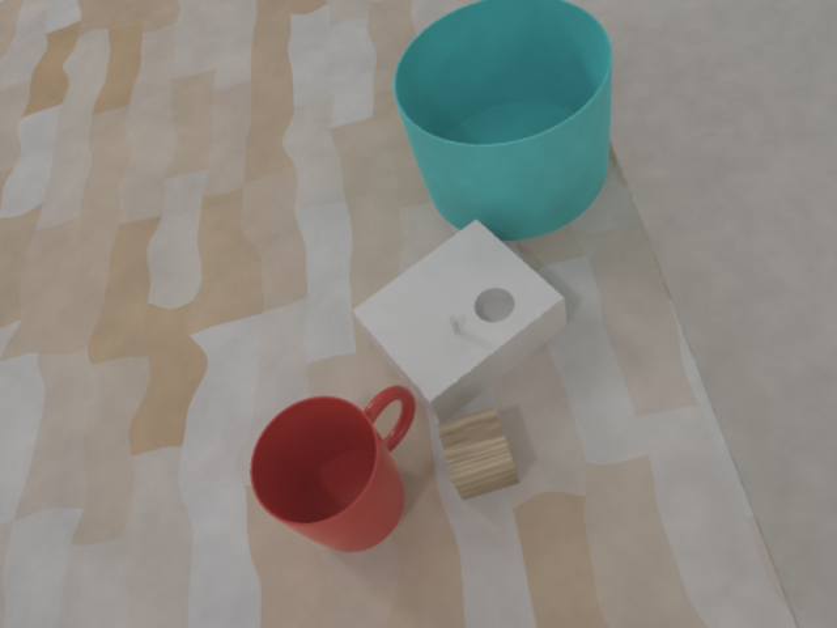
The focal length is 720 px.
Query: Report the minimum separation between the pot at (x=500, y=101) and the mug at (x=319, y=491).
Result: About 161 mm.
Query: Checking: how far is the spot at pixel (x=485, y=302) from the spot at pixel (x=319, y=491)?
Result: About 180 mm.
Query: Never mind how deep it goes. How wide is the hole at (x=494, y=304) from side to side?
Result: About 29 mm.
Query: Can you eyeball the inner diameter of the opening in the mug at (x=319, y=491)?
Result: About 77 mm.
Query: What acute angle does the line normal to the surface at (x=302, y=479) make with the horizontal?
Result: About 6 degrees.
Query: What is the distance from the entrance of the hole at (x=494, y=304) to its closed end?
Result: About 15 mm.
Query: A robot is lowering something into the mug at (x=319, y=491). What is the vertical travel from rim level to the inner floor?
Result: About 80 mm.
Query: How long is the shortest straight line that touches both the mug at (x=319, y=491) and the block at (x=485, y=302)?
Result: About 7 mm.
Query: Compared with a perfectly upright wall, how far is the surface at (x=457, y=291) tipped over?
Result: About 90 degrees.
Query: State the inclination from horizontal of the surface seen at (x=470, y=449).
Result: About 0 degrees.
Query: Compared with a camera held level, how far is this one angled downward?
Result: About 56 degrees.
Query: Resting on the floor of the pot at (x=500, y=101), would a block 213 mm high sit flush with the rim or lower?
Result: No.
